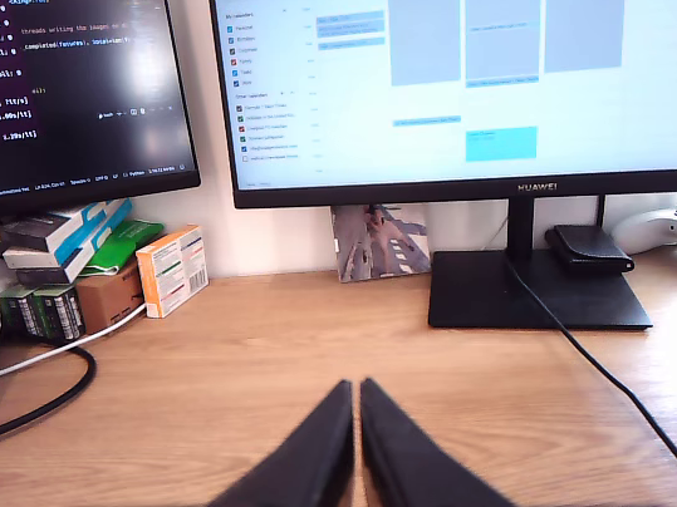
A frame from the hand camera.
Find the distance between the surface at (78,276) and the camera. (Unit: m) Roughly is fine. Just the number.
0.56
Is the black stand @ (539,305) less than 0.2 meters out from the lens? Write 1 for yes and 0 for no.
0
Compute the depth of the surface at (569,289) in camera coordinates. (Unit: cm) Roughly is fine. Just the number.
54
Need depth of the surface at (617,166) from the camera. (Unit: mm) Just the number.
466
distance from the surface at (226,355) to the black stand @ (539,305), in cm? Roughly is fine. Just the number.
28
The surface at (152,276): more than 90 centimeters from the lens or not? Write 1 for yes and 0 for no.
0
